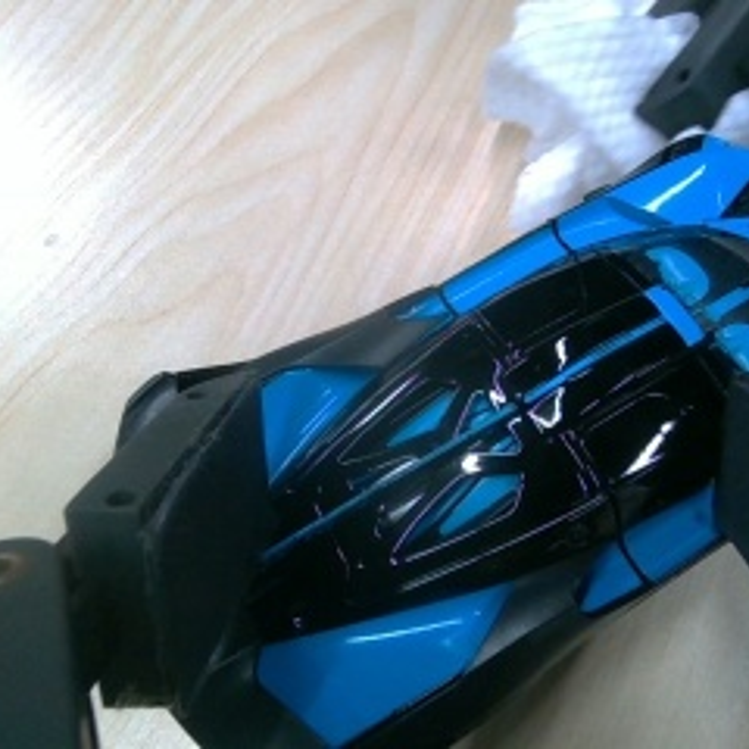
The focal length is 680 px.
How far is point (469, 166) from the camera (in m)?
0.162
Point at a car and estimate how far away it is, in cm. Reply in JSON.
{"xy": [429, 497], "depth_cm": 9.6}
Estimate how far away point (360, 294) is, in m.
0.147
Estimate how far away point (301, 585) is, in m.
0.087
